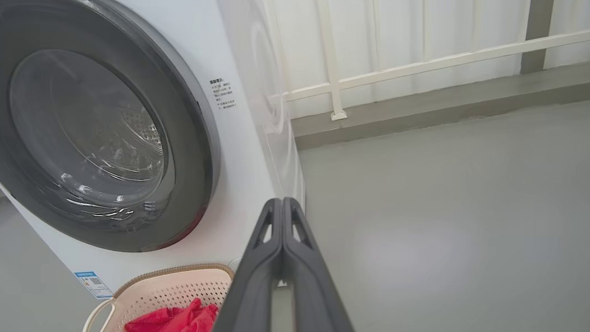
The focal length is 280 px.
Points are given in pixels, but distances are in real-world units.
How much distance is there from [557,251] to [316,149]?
904 mm

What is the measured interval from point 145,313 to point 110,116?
0.463m

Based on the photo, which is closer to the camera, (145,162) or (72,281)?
(145,162)

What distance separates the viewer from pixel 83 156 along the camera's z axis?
1.792ft

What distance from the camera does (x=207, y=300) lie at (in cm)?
62.5

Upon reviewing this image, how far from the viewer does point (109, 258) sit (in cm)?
62.6

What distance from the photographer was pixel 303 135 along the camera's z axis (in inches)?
52.43

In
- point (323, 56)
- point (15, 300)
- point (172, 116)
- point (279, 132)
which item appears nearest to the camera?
point (172, 116)

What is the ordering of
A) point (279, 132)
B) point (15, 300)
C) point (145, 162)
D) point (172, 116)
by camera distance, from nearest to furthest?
point (172, 116), point (145, 162), point (279, 132), point (15, 300)

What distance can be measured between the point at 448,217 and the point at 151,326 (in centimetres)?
79.3

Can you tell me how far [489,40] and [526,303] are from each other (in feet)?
3.950

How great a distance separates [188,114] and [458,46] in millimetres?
1342

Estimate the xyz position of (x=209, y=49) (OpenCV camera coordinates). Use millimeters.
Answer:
(-125, -168, 400)

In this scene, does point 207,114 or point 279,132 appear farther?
point 279,132

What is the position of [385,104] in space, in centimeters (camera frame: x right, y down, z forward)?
(44.0, -30.0, 142.5)

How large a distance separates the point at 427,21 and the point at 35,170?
4.698ft

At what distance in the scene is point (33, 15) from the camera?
0.346 metres

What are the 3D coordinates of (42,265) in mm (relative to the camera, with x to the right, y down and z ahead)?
(-991, 388, 963)

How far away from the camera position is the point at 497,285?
568mm

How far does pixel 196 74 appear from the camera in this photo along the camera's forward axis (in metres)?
0.417

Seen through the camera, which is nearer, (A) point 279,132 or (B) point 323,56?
(A) point 279,132

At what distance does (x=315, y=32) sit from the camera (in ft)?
4.226

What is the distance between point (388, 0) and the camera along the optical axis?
123.6 centimetres
